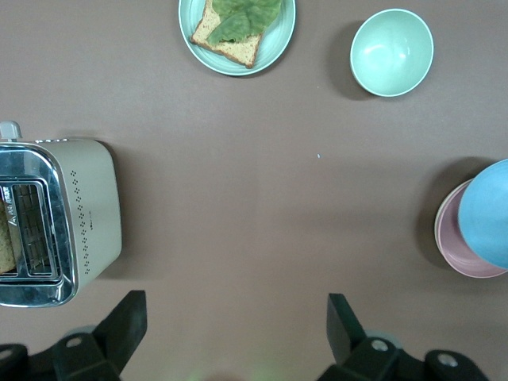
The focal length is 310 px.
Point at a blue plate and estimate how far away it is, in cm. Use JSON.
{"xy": [484, 202], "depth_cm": 57.2}
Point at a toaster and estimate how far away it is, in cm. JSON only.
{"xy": [59, 190], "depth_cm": 42.8}
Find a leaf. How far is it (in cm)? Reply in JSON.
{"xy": [244, 17], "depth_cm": 50.0}
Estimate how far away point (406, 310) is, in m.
0.645
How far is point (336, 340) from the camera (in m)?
0.132
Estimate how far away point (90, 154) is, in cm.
51.7
